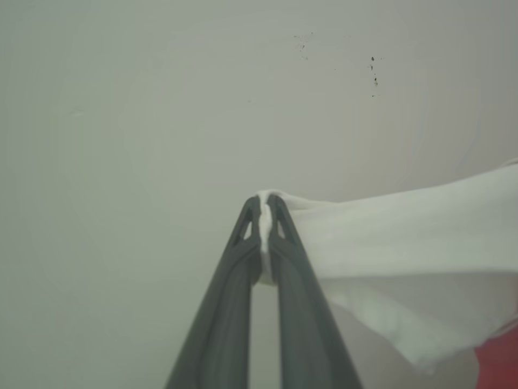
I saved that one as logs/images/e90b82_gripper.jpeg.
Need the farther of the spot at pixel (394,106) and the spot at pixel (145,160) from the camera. the spot at pixel (145,160)
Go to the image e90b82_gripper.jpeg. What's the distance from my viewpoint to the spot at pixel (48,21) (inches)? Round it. around 14 inches
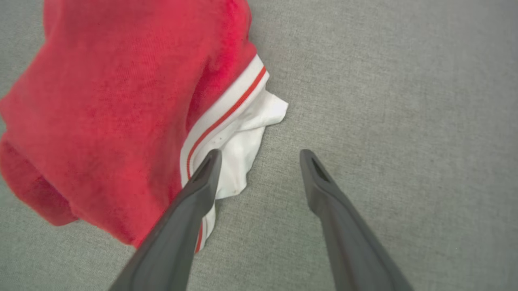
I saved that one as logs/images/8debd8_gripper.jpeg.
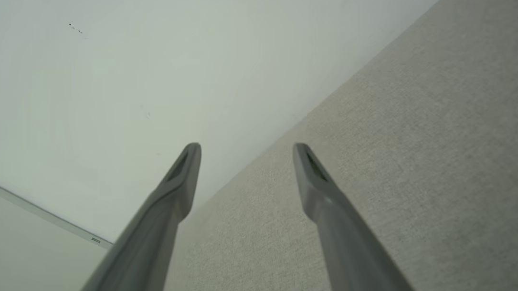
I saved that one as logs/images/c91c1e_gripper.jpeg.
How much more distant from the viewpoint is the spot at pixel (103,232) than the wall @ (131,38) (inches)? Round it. around 17 inches
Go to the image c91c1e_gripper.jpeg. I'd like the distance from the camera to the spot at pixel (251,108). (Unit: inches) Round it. around 24 inches
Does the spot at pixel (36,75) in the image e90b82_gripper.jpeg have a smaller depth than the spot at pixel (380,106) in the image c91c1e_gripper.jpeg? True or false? false
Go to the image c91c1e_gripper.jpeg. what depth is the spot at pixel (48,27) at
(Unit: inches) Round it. around 21 inches
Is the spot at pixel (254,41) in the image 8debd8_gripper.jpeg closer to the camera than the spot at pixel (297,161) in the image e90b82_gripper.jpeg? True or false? true
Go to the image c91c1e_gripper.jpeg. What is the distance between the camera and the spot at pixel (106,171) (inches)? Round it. around 30 inches
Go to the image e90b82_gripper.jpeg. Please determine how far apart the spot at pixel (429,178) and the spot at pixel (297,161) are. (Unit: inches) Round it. around 7 inches
